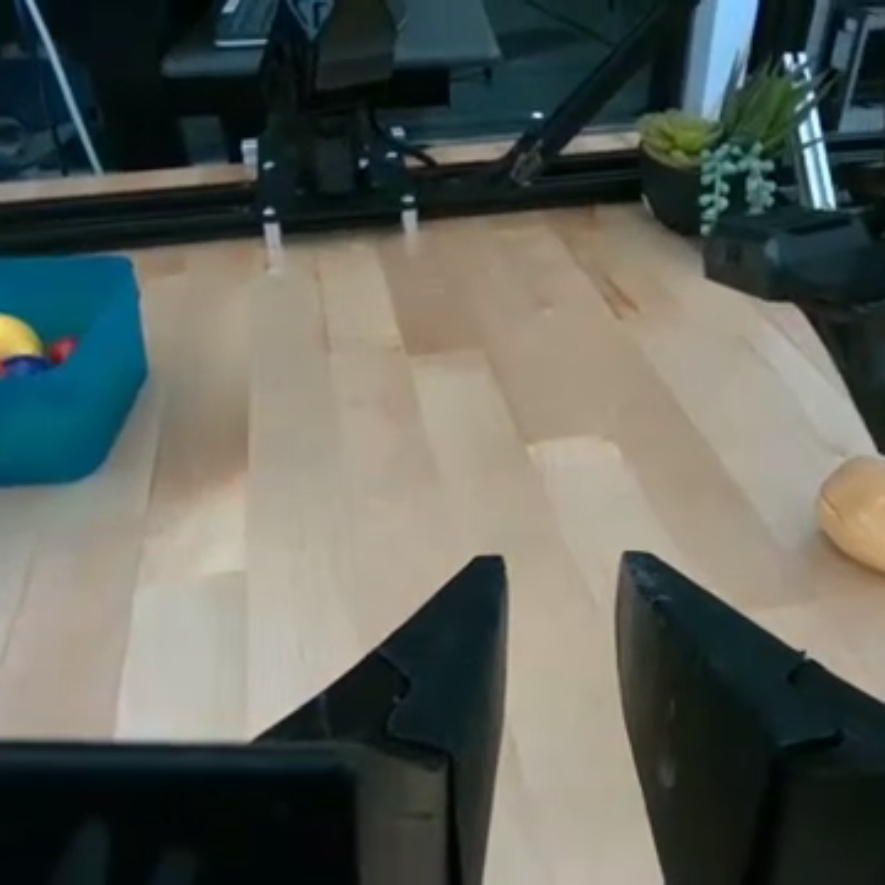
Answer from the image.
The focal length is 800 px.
<question>If this image were spun half a turn, would the gripper appear right of the blue tupperware?</question>
<answer>No.</answer>
<question>If x were measured leftward from the right edge, which of the blue tupperware and the image centre would have the higher x, the object or the centre?</question>
<answer>The object.</answer>
